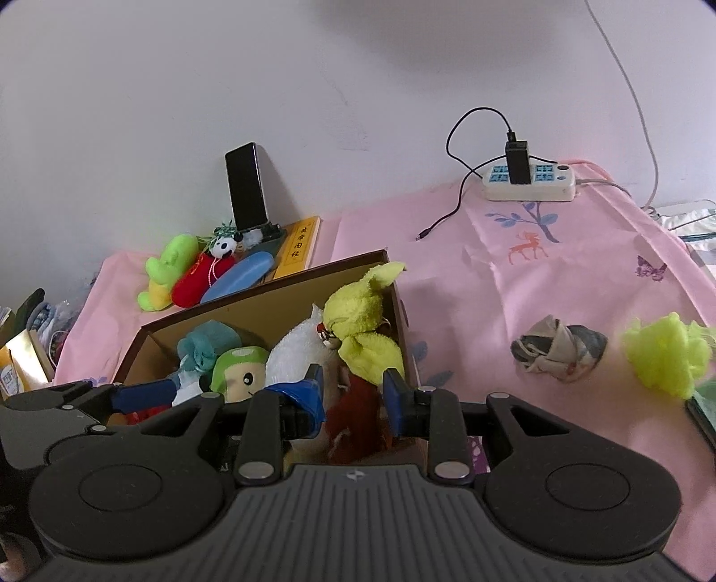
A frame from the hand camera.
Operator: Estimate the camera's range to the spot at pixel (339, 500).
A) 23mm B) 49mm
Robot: B
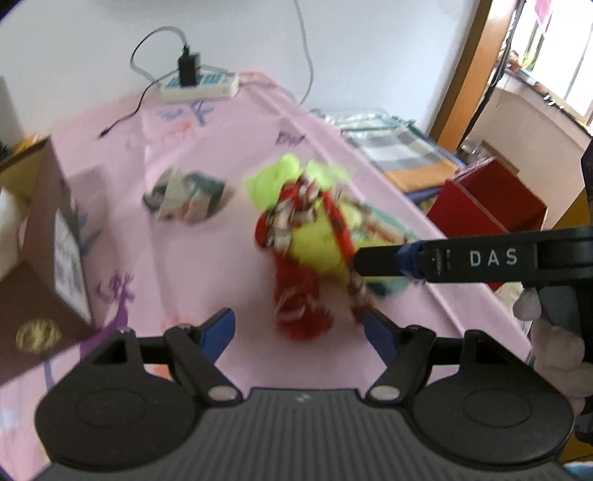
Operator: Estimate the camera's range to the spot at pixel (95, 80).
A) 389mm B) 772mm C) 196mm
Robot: A
